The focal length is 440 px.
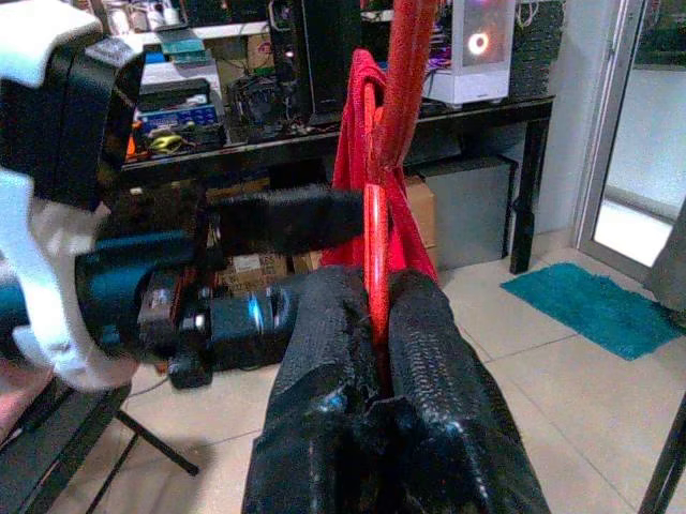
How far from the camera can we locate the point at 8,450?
753 millimetres

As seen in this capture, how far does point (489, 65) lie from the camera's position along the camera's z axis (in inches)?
45.96

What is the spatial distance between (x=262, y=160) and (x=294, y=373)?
1.137 m

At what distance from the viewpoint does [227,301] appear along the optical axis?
141mm

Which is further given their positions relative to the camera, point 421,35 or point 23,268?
point 23,268

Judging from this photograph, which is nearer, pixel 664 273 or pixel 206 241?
pixel 206 241

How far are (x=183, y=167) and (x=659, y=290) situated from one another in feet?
4.169

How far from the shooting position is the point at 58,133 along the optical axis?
11.3 centimetres

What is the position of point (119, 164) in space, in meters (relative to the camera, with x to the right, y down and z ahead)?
(-0.077, -0.030, 0.148)

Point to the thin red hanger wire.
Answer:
[375,268]

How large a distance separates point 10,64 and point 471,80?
1221 millimetres

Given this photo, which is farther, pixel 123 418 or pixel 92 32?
pixel 123 418

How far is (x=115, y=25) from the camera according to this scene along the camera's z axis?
4.302 ft

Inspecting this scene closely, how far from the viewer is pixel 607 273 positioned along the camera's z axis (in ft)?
4.618

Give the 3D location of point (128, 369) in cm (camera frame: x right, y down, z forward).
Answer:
(-7.9, 4.3, 15.7)

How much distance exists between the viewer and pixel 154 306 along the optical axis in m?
0.128

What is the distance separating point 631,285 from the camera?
4.392 feet

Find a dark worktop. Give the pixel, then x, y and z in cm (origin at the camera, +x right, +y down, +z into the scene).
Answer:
[472,108], at (35.7, -39.9, 121.3)
